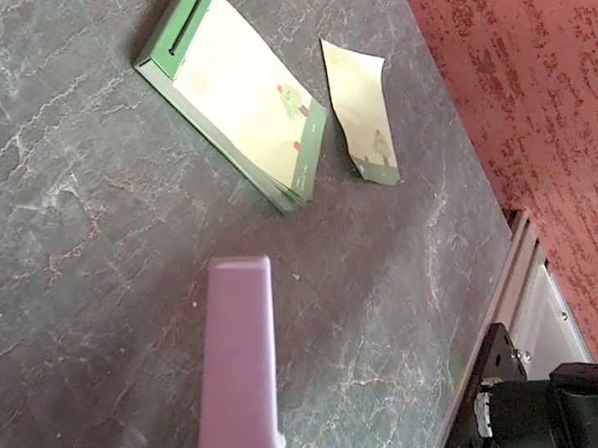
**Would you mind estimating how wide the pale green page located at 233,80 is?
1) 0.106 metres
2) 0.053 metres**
1)

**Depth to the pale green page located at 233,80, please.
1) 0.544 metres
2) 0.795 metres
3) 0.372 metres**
3)

